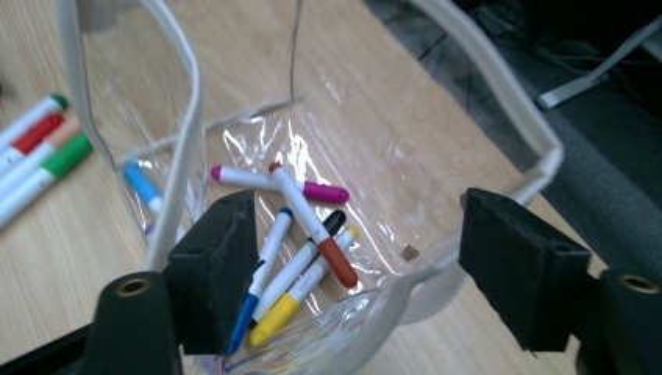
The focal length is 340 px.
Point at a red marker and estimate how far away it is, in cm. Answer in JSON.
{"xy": [30, 138], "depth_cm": 29.8}
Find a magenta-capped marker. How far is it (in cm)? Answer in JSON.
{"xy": [322, 192], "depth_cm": 33.2}
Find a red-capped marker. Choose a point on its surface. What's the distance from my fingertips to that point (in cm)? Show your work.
Where the fingertips would meet: at (357, 207), depth: about 11.2 cm
Red-capped marker: at (344, 271), depth: about 28.7 cm
Forward = object depth - fingertip depth = 28.7 - 11.2 = 17.5 cm
Right of the fingertips: about 0.3 cm
Down from the fingertips: about 6.4 cm
Straight-line distance = sqrt(forward^2 + right^2 + down^2) = sqrt(17.5^2 + 0.3^2 + 6.4^2) = 18.6 cm
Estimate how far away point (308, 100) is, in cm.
40.1
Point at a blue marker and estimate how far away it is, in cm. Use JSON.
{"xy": [283, 217], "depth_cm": 31.3}
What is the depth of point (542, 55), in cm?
165.0
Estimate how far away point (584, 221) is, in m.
1.253
